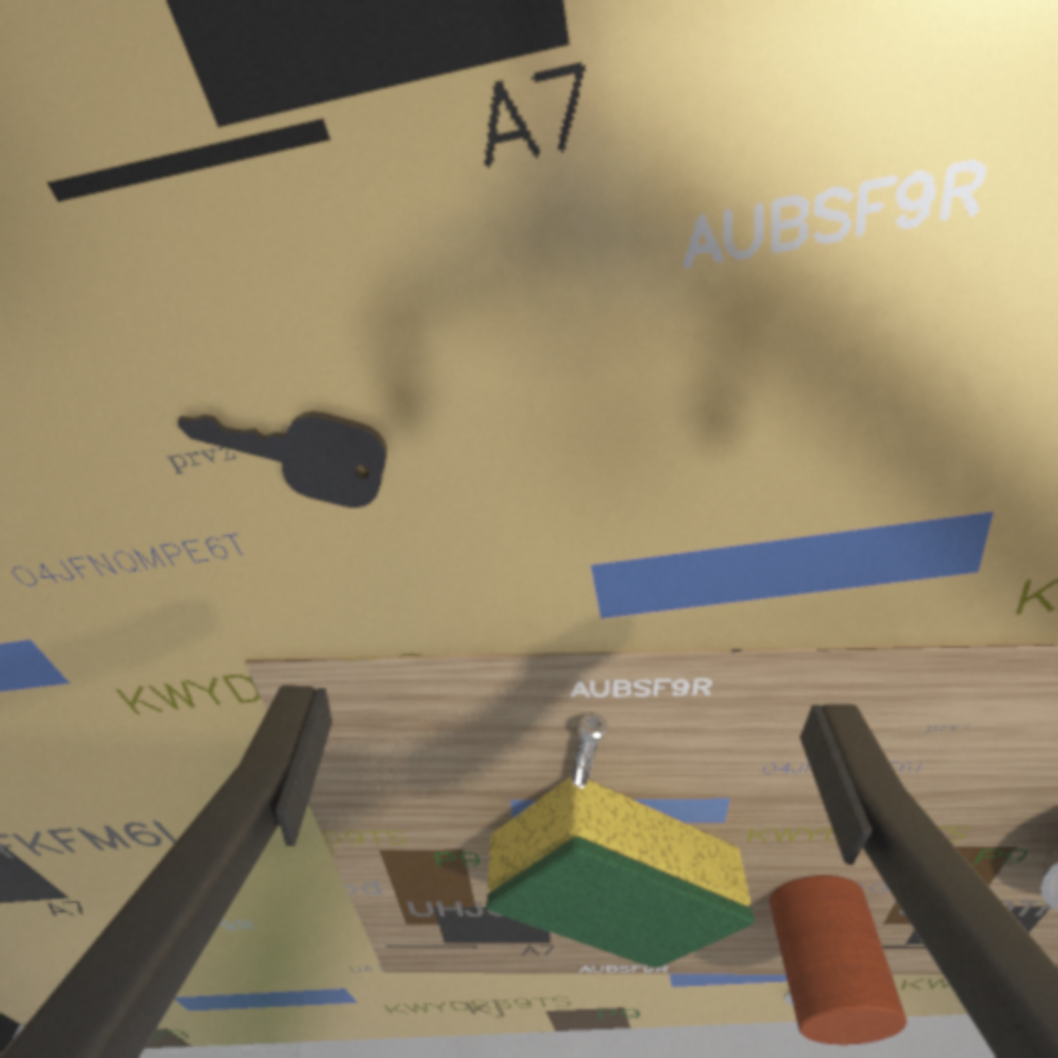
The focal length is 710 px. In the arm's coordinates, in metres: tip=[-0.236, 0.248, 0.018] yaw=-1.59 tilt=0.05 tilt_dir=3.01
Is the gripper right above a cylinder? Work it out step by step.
Cylinder: pixel (836, 962)
Going straight down, the gripper lands at: (563, 535)
Offset right in the picture ≈ 0.116 m
Offset up in the picture ≈ -0.177 m
Picture right, in the arm's axes = (cos(yaw), sin(yaw)) = (cos(-1.59), sin(-1.59)) = (-0.019, -1.000)
Picture up, in the arm's axes = (-sin(yaw), cos(yaw)) = (1.000, -0.019)
Move = offset right × picture right + offset up × picture up = 0.116 × (-0.019, -1.000) + (-0.177) × (1.000, -0.019) = (-0.179, -0.113) m
New position = tip + move = (-0.236, 0.248) + (-0.179, -0.113) = (-0.415, 0.135) m
Distance to move = √((-0.179)² + (-0.113)²) = 0.212 m
Lined up (within 0.02 m)? 0.212 ≥ 0.02, so no
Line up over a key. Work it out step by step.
Key: pixel (308, 454)
Going straight down, the gripper lands at: (563, 535)
Offset right in the picture ≈ -0.064 m
Offset up in the picture ≈ 0.025 m
Picture right, in the arm's axes = (cos(yaw), sin(yaw)) = (cos(-1.59), sin(-1.59)) = (-0.019, -1.000)
Picture up, in the arm's axes = (-sin(yaw), cos(yaw)) = (1.000, -0.019)
Move = offset right × picture right + offset up × picture up = -0.064 × (-0.019, -1.000) + 0.025 × (1.000, -0.019) = (0.026, 0.064) m
New position = tip + move = (-0.236, 0.248) + (0.026, 0.064) = (-0.210, 0.312) m
Distance to move = √(0.026² + 0.064²) = 0.069 m
Lined up already (within 0.02 m)? 0.069 ≥ 0.02, so no
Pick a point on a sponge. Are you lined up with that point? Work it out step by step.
Sponge: pixel (616, 875)
Going straight down, the gripper lands at: (563, 535)
Offset right in the picture ≈ 0.026 m
Offset up in the picture ≈ -0.123 m
Picture right, in the arm's axes = (cos(yaw), sin(yaw)) = (cos(-1.59), sin(-1.59)) = (-0.019, -1.000)
Picture up, in the arm's axes = (-sin(yaw), cos(yaw)) = (1.000, -0.019)
Move = offset right × picture right + offset up × picture up = 0.026 × (-0.019, -1.000) + (-0.123) × (1.000, -0.019) = (-0.123, -0.024) m
New position = tip + move = (-0.236, 0.248) + (-0.123, -0.024) = (-0.359, 0.224) m
Distance to move = √((-0.123)² + (-0.024)²) = 0.125 m
Lined up (within 0.02 m)? 0.125 ≥ 0.02, so no
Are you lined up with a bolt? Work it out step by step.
Bolt: pixel (586, 747)
Going straight down, the gripper lands at: (563, 535)
Offset right in the picture ≈ 0.014 m
Offset up in the picture ≈ -0.084 m
Picture right, in the arm's axes = (cos(yaw), sin(yaw)) = (cos(-1.59), sin(-1.59)) = (-0.019, -1.000)
Picture up, in the arm's axes = (-sin(yaw), cos(yaw)) = (1.000, -0.019)
Move = offset right × picture right + offset up × picture up = 0.014 × (-0.019, -1.000) + (-0.084) × (1.000, -0.019) = (-0.084, -0.012) m
New position = tip + move = (-0.236, 0.248) + (-0.084, -0.012) = (-0.320, 0.236) m
Distance to move = √((-0.084)² + (-0.012)²) = 0.085 m
Lined up (within 0.02 m)? 0.085 ≥ 0.02, so no
